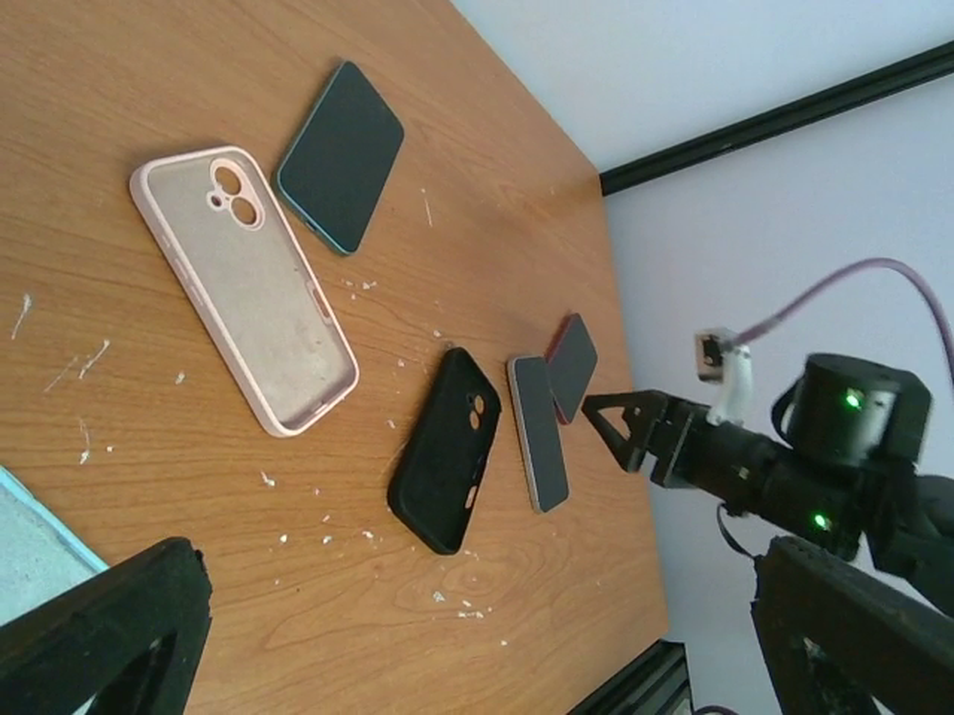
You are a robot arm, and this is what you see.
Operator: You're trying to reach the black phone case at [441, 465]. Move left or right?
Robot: left
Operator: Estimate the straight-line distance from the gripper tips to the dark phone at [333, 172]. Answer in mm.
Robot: Around 339 mm to the dark phone at [333, 172].
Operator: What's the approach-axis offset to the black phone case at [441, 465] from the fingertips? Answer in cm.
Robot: Close to 27.9 cm.
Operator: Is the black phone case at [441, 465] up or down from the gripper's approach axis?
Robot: You'd move down.
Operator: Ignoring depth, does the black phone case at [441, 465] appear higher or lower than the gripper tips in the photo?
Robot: In the photo, the black phone case at [441, 465] appears higher than the gripper tips.
